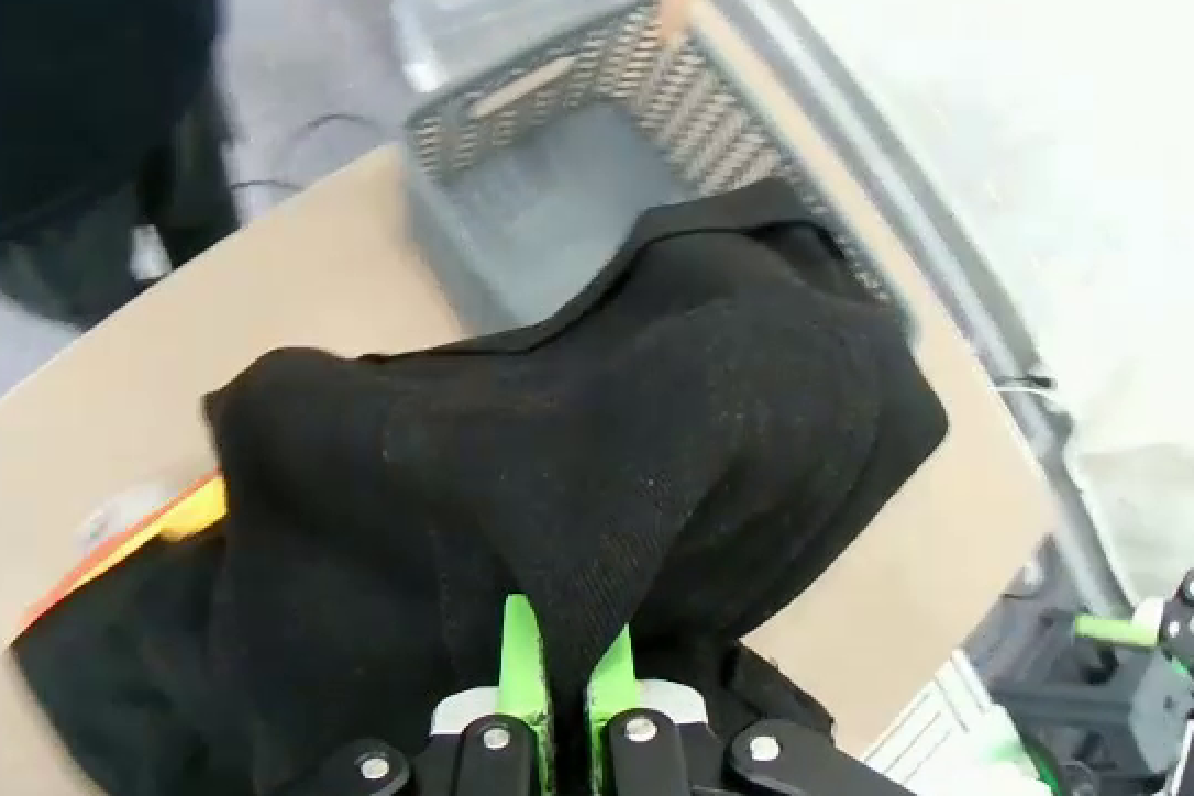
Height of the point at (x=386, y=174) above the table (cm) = 0.0
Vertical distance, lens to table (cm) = 52.6
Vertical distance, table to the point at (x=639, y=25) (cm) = 9.7
